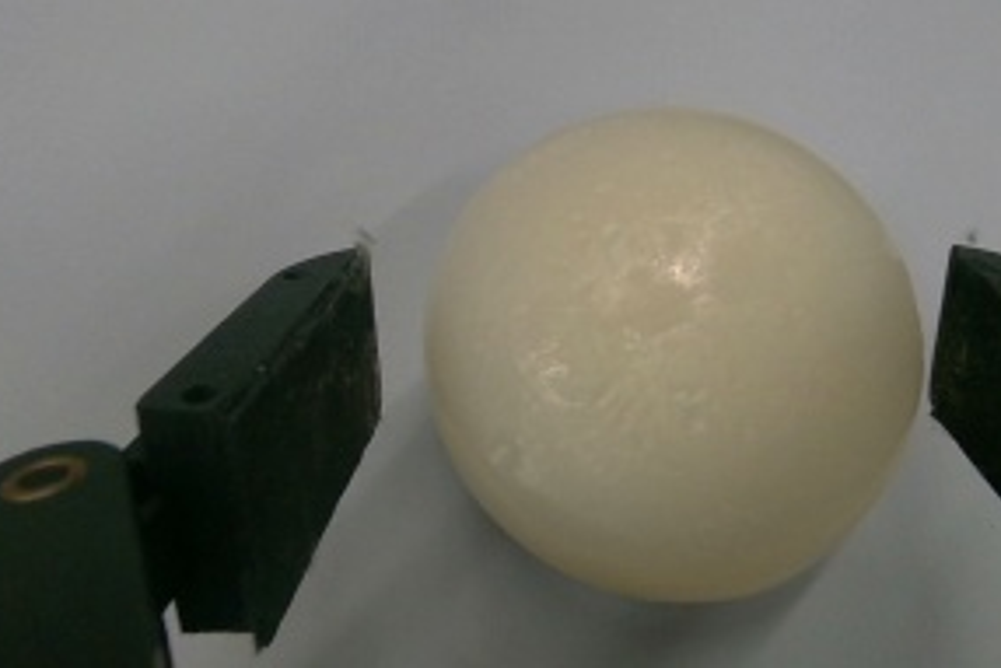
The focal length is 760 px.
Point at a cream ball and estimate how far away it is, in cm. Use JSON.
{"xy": [677, 334], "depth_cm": 8.9}
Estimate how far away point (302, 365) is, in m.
0.07
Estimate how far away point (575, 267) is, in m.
0.09
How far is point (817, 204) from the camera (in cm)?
9.9
